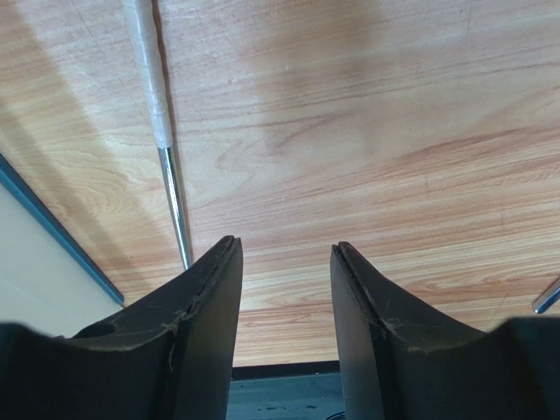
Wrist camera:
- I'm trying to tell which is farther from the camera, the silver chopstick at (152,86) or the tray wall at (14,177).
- The tray wall.
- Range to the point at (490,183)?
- 17.4 centimetres.
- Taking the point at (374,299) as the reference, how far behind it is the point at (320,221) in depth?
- 10.4 centimetres.
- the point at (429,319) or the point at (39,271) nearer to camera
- The point at (429,319).
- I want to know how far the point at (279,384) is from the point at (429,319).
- 26.3 centimetres.
